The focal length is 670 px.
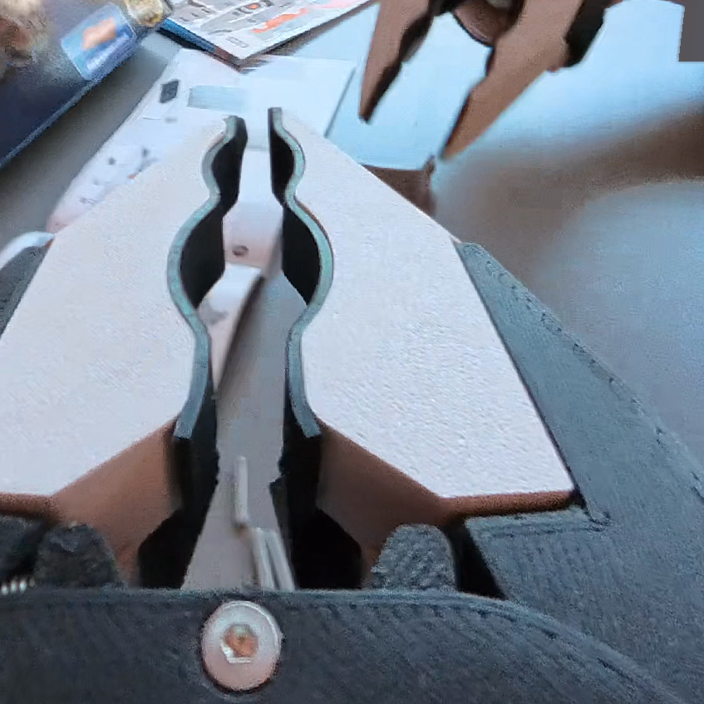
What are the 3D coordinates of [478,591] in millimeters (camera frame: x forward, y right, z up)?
(68, 10, -19)

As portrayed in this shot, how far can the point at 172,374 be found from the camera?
0.077 meters

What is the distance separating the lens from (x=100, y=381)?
0.076 metres

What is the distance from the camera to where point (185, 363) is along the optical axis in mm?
79

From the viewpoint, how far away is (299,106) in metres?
0.384

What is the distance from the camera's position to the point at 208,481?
251 mm

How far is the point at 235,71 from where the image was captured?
1.331 feet

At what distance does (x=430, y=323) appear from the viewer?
0.284 feet

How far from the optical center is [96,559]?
0.063m

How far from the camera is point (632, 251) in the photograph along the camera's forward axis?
319 millimetres
